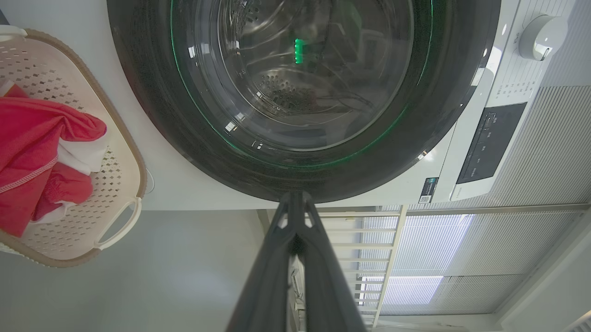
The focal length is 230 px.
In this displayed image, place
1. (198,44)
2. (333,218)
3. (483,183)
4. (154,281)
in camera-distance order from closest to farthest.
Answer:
(198,44), (483,183), (154,281), (333,218)

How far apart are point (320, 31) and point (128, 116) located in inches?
14.30

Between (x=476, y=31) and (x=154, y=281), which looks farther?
(x=154, y=281)

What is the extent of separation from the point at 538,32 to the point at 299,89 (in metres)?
0.351

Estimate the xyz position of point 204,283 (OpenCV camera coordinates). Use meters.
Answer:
(-0.392, 0.443, 0.924)

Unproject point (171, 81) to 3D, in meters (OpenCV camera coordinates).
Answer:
(-0.183, -0.139, 0.314)

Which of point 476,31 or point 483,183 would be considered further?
point 483,183

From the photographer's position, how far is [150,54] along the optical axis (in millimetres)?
293

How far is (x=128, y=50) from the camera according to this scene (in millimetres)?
290

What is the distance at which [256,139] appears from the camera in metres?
0.396

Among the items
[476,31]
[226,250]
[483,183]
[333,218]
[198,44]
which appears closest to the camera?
[476,31]

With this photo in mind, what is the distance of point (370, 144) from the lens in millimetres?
368

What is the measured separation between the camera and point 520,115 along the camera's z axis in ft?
1.232

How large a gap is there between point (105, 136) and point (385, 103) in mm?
491

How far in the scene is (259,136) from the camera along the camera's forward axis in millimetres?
407

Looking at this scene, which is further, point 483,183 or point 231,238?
point 231,238

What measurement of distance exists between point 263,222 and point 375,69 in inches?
59.49

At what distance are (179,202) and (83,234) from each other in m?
0.185

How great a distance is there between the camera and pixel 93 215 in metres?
0.390

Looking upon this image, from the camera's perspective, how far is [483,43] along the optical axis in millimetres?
261

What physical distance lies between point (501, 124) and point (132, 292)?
91.1 cm

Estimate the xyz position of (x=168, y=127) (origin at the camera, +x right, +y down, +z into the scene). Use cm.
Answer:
(-20.5, -7.9, 34.9)

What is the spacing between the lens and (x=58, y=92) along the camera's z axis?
0.348m
